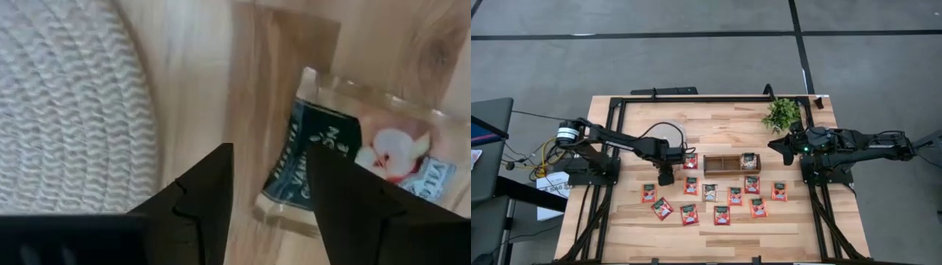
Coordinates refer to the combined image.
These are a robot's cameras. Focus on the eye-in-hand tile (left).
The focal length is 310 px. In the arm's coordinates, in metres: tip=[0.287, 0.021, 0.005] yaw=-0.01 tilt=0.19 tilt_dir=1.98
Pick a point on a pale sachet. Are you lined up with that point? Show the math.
Pale sachet: pixel (384, 153)
Where the gripper would land: (272, 146)
Offset right in the image: about 0.044 m
Offset up in the image: about -0.003 m
Image right, in the arm's axes = (cos(yaw), sin(yaw)) = (cos(-0.01), sin(-0.01)) = (1.000, -0.010)
Image up, in the arm's axes = (-sin(yaw), cos(yaw)) = (0.010, 1.000)
Move = offset right * image right + offset up * image up = 0.044 * (1.000, -0.010) + (-0.003) * (0.010, 1.000) = (0.044, -0.003) m
Target = tip + move = (0.287, 0.021) + (0.044, -0.003) = (0.331, 0.018) m
Length of the move = sqrt(0.044^2 + (-0.003)^2) = 0.044 m
Lined up (within 0.02 m)? 0.044 >= 0.02, so no
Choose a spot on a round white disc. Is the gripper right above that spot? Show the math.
Round white disc: pixel (35, 83)
Where the gripper would land: (272, 146)
Offset right in the image: about -0.091 m
Offset up in the image: about 0.025 m
Image right, in the arm's axes = (cos(yaw), sin(yaw)) = (cos(-0.01), sin(-0.01)) = (1.000, -0.010)
Image up, in the arm's axes = (-sin(yaw), cos(yaw)) = (0.010, 1.000)
Move = offset right * image right + offset up * image up = -0.091 * (1.000, -0.010) + 0.025 * (0.010, 1.000) = (-0.091, 0.026) m
Target = tip + move = (0.287, 0.021) + (-0.091, 0.026) = (0.196, 0.047) m
Length of the move = sqrt((-0.091)^2 + 0.026^2) = 0.095 m
Lined up (within 0.02 m)? 0.095 >= 0.02, so no
